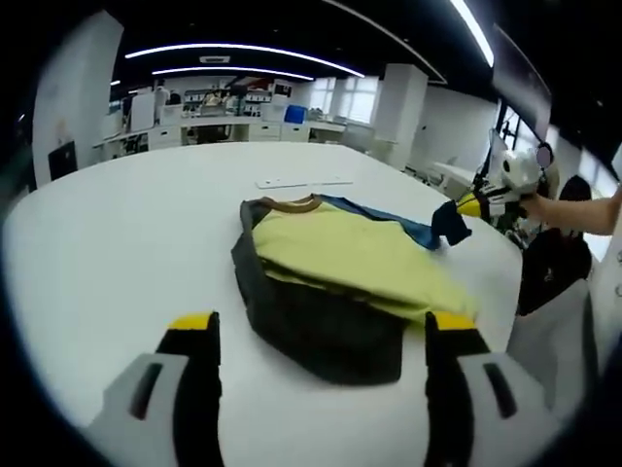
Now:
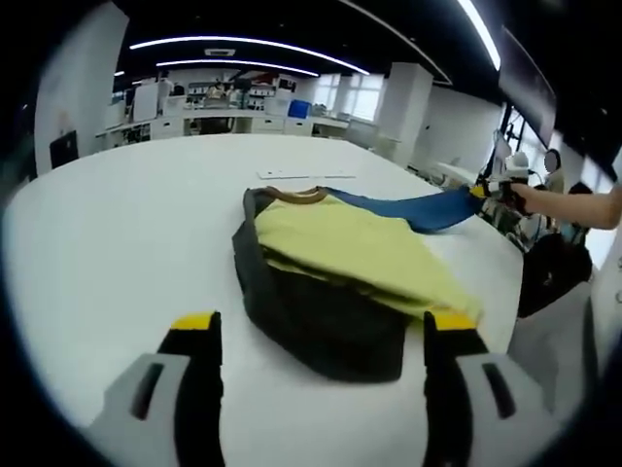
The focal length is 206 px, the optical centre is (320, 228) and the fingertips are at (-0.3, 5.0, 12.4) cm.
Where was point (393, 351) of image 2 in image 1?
[391, 355]
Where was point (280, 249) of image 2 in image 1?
[278, 260]
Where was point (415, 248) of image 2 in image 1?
[410, 252]
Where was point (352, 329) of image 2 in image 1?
[350, 335]
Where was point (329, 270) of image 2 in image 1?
[327, 279]
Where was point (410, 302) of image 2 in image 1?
[407, 306]
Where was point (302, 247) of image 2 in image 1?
[300, 257]
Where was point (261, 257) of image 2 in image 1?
[261, 269]
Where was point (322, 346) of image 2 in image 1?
[321, 353]
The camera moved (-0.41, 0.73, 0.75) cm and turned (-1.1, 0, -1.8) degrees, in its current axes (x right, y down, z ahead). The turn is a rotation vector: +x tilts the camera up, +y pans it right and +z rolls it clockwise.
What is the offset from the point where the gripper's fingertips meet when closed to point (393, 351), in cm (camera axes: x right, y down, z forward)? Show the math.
Match in image 1: (391, 355)
Lens distortion: too large to triangulate
Depth ≈ 16.6 cm
Right of the camera ≈ 7.1 cm
Down from the camera ≈ 12.1 cm
From the fingertips = (right, down, depth) - fingertips = (7.1, 12.1, 16.6) - (-0.3, 5.0, 12.4) = (7.4, 7.1, 4.2) cm
Would closing now pinch that exact spot? no
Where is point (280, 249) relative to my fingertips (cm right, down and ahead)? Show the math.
Match in image 1: (278, 260)
Lens distortion: small
Corrected for the turn = (278, 260) rotated by (1.1, 0, 1.8) degrees = (277, 255)
Parallax in y = 255 - 249 = 6 px, too small to triangulate
Depth ≈ 25.1 cm
Right of the camera = (x - centre x) * depth / focal length = (280 - 320) * 25.1 / 206 = -4.9 cm
Down from the camera = (y - centre y) * depth / focal length = (249 - 228) * 25.1 / 206 = 2.6 cm
From the fingertips = (right, down, depth) - fingertips = (-4.9, 2.6, 25.1) - (-0.3, 5.0, 12.4) = (-4.6, -2.4, 12.7) cm
Would closing now pinch that exact spot? no
